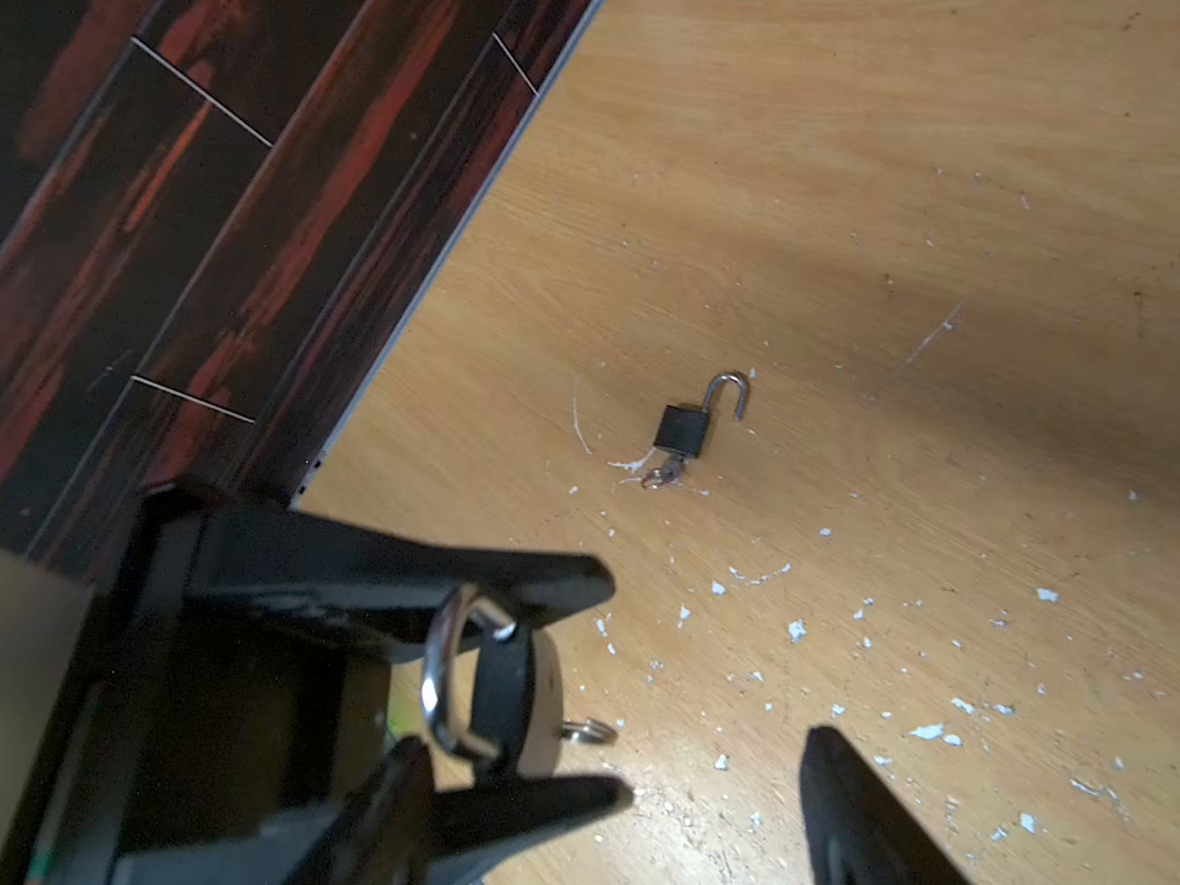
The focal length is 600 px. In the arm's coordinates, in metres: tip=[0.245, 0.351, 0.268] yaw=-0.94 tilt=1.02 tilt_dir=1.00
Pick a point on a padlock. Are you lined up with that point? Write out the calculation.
Padlock: pixel (504, 689)
Where the gripper would land if lowered vertically: (871, 736)
Offset right in the picture ≈ -0.029 m
Offset up in the picture ≈ 0.011 m
Picture right, in the arm's axes = (cos(yaw), sin(yaw)) = (cos(-0.94), sin(-0.94)) = (0.590, -0.808)
Picture up, in the arm's axes = (-sin(yaw), cos(yaw)) = (0.808, 0.590)
Move = offset right × picture right + offset up × picture up = -0.029 × (0.590, -0.808) + 0.011 × (0.808, 0.590) = (-0.008, 0.030) m
New position = tip + move = (0.245, 0.351) + (-0.008, 0.030) = (0.237, 0.381) m
Length of the move = √((-0.008)² + 0.030²) = 0.031 m
Lined up (within 0.02 m)? 0.031 ≥ 0.02, so no
